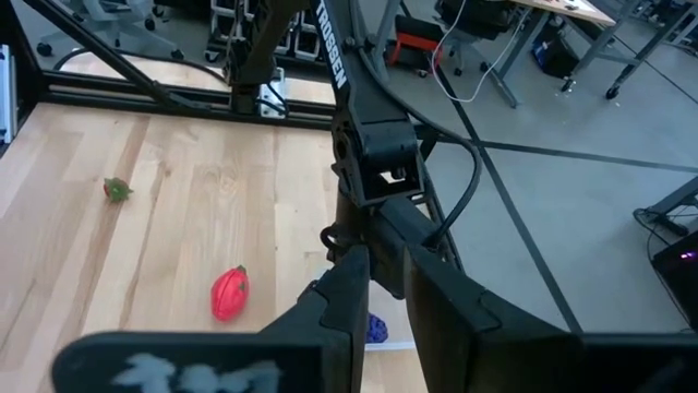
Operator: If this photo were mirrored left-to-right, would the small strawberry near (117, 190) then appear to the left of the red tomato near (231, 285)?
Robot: no
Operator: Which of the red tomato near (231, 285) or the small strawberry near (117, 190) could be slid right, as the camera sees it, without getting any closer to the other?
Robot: the red tomato
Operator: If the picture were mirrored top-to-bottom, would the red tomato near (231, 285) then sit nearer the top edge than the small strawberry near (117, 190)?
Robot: yes
